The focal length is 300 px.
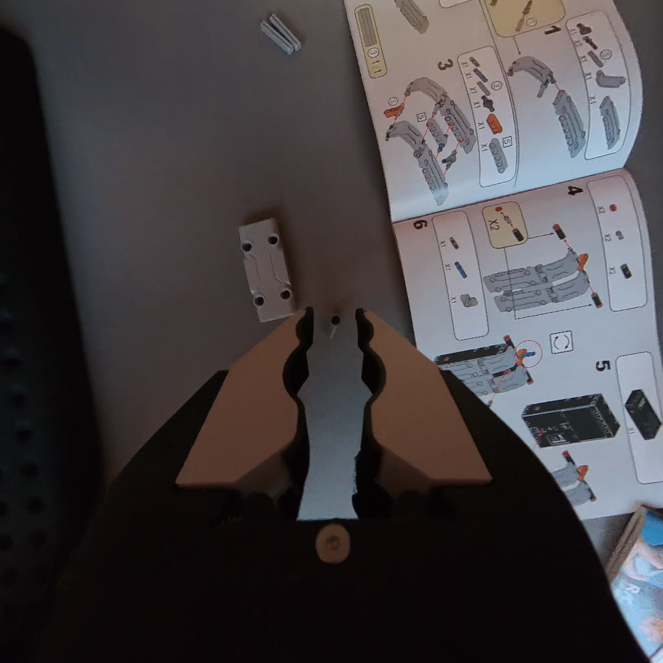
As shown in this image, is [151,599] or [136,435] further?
[136,435]

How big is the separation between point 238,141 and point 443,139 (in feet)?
0.384

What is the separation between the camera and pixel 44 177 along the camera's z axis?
0.621 ft

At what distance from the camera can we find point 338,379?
176 millimetres

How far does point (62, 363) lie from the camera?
18.3 centimetres

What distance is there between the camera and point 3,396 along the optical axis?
17.8cm

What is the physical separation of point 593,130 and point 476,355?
123mm

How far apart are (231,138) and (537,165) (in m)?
0.171

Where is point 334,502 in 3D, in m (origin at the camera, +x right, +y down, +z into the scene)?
(0.003, 0.103, 0.177)

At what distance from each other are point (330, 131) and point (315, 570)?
0.657 ft

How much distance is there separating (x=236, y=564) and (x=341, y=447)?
0.134 meters

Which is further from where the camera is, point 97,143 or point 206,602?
point 97,143

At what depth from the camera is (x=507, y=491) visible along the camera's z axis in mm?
60

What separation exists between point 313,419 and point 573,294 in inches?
6.25

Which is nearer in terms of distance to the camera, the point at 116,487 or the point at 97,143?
the point at 116,487

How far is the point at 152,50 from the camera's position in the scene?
186mm

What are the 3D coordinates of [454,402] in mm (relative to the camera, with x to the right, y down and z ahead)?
(35, 20, 81)

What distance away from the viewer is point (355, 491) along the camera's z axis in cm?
17.5

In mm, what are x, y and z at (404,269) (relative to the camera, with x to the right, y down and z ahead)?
(41, -34, 164)

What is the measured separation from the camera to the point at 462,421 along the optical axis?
0.249ft

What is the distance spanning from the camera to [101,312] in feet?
0.632
